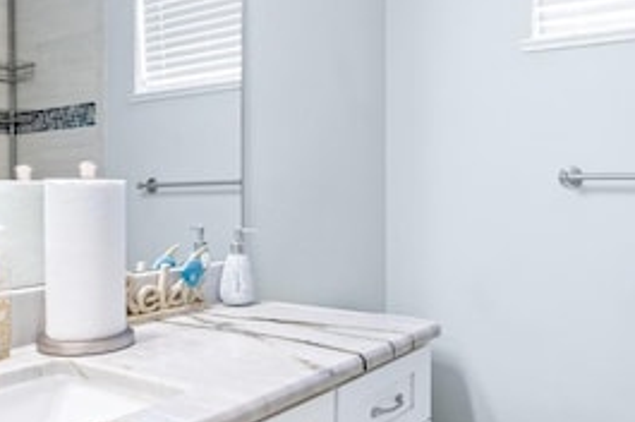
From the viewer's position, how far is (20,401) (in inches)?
42.7

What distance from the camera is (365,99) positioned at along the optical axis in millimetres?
2228

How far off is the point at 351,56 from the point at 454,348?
3.28 ft

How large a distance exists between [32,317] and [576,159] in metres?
1.51

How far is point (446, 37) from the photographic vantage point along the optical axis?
86.8 inches

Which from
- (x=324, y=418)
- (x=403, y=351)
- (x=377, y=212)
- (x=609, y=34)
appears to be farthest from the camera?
(x=377, y=212)

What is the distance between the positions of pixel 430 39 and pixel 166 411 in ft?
5.48

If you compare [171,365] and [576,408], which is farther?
[576,408]

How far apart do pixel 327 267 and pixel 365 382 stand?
82 centimetres

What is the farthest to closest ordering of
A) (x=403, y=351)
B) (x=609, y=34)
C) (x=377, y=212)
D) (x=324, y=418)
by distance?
1. (x=377, y=212)
2. (x=609, y=34)
3. (x=403, y=351)
4. (x=324, y=418)

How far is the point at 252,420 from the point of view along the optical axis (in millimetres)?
954

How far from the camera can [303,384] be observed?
1.06 metres

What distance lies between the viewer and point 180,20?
161cm

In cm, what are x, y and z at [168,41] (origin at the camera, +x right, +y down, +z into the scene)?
(-34, -39, 157)

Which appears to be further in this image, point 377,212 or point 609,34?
point 377,212

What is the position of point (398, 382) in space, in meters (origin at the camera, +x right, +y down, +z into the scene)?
(0.16, 0.34, 1.37)

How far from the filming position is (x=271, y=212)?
6.07 feet

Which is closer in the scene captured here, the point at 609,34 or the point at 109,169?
the point at 109,169

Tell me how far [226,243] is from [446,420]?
1058 millimetres

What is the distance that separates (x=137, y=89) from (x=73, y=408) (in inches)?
27.2

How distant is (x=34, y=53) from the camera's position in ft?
4.20

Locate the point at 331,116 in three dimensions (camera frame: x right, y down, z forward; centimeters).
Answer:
(4, -29, 207)

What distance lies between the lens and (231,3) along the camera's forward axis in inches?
67.5
